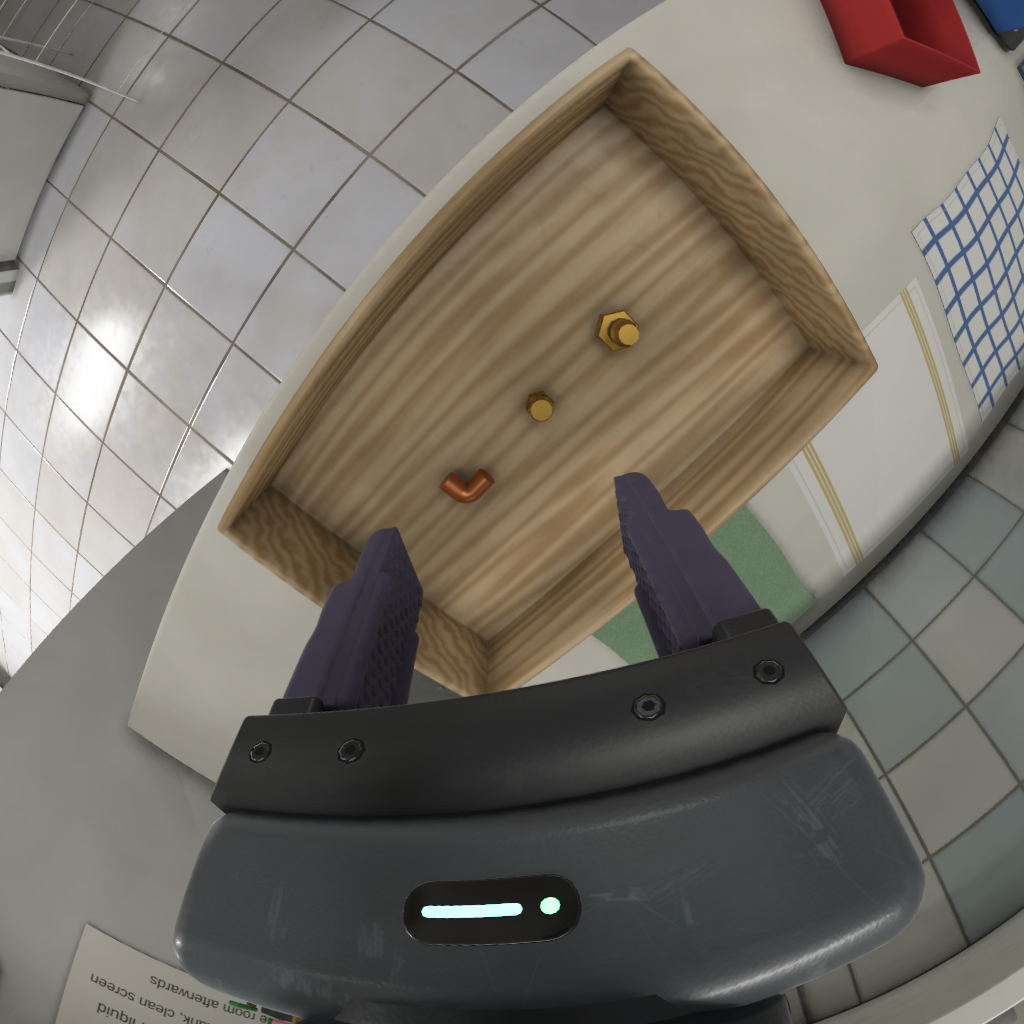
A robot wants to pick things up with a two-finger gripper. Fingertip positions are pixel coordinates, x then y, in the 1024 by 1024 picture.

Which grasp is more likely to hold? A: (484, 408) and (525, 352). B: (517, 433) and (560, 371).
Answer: B

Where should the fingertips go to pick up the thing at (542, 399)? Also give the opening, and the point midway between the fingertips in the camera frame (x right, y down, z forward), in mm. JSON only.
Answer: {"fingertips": [[511, 411], [564, 394]], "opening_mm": 42, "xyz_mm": [19, -81, 340]}

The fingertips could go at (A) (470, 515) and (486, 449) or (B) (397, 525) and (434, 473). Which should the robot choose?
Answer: A

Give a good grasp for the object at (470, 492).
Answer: [[428, 474], [504, 486]]

